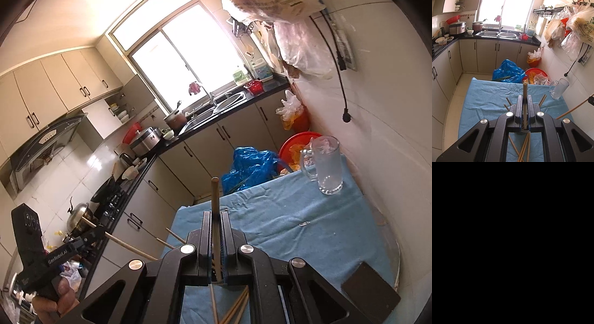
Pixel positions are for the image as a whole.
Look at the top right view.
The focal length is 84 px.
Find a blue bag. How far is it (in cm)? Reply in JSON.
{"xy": [509, 71], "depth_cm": 89.8}
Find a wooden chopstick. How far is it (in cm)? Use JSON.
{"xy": [525, 89], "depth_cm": 12.5}
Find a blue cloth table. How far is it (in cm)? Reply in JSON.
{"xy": [485, 93], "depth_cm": 46.7}
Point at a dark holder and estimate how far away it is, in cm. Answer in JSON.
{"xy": [525, 130], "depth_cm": 28.2}
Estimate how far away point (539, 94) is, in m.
0.59
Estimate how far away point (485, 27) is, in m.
1.41
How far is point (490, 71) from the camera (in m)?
1.54
